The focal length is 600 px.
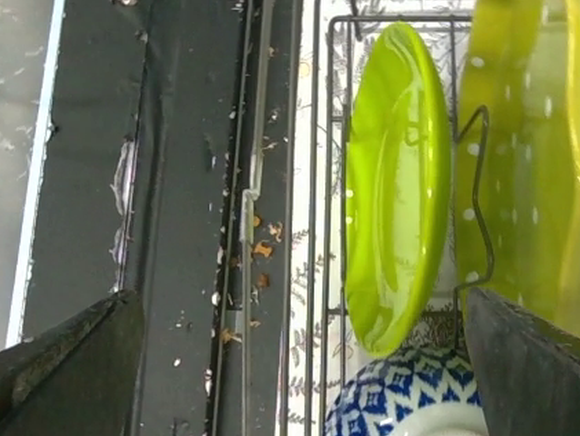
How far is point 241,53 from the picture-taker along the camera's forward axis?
0.380 m

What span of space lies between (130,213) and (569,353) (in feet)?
1.016

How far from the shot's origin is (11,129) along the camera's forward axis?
1.273 feet

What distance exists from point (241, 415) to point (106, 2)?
27.7 centimetres

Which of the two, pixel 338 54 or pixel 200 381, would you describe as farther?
pixel 338 54

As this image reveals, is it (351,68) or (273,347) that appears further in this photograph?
(351,68)

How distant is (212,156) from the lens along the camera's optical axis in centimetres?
37.1

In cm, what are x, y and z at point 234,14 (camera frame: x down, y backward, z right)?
(-13.0, -38.5, -3.5)

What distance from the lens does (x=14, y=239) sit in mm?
375

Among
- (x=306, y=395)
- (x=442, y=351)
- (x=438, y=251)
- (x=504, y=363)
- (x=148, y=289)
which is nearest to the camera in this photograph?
(x=504, y=363)

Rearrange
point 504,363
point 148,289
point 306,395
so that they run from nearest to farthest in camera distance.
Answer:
point 504,363, point 306,395, point 148,289

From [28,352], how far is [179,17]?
0.327 meters

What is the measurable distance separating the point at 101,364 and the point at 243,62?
11.48 inches

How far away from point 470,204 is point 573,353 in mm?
230

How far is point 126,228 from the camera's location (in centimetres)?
36.7

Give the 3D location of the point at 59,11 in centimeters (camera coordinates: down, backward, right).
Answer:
(-13.6, -39.9, -15.2)

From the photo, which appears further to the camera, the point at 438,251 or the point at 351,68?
the point at 351,68

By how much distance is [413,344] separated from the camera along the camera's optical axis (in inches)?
13.19

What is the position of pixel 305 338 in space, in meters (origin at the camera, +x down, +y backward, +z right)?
(0.070, -0.344, 0.009)

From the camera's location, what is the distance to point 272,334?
0.348 metres

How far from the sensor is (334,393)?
0.337 m

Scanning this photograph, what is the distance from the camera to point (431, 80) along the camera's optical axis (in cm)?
22.6

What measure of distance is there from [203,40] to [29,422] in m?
0.330
